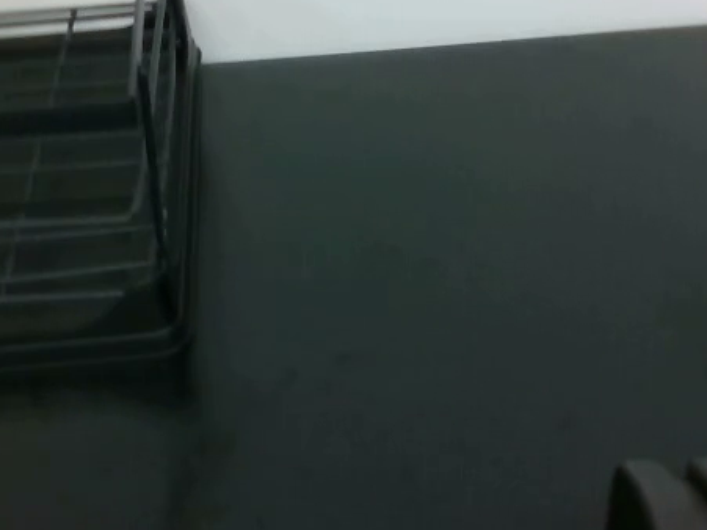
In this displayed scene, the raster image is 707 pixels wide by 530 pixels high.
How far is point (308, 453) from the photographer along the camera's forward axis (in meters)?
0.386

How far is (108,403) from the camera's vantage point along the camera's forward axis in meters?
0.406

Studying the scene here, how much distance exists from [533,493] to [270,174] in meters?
0.236

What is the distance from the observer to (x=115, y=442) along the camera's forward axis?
0.391 m

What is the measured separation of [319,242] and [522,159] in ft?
0.428

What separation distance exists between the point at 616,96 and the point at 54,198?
33.1cm

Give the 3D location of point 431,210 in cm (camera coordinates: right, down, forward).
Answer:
(4.1, -2.8, 50.1)

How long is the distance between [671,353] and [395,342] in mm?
119

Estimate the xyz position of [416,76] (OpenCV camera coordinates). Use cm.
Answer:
(3.9, -11.8, 60.1)

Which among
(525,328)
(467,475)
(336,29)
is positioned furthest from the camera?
(336,29)

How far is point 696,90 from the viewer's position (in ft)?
1.911

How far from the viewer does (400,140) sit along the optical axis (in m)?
0.549

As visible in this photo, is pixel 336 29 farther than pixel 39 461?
Yes

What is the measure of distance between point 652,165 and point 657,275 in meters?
0.089

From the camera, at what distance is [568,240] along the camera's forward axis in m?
0.482

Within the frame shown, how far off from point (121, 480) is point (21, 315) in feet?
0.348

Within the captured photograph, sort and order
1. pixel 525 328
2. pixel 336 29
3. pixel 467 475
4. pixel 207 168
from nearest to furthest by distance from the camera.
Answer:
pixel 467 475 → pixel 525 328 → pixel 207 168 → pixel 336 29

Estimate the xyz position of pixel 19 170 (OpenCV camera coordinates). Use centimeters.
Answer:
(-18.6, -5.3, 52.2)

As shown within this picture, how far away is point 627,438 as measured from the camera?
39.2 centimetres

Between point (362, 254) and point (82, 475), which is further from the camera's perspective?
point (362, 254)

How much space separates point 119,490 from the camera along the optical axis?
0.374 metres

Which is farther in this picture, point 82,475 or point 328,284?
point 328,284

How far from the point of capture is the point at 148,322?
432 millimetres
